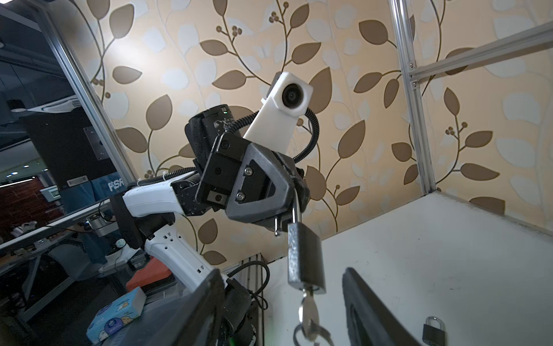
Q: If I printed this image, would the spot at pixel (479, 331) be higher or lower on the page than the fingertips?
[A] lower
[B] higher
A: A
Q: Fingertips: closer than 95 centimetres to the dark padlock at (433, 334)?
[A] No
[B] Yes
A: B
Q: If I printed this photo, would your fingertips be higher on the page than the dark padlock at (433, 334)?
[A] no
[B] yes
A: B
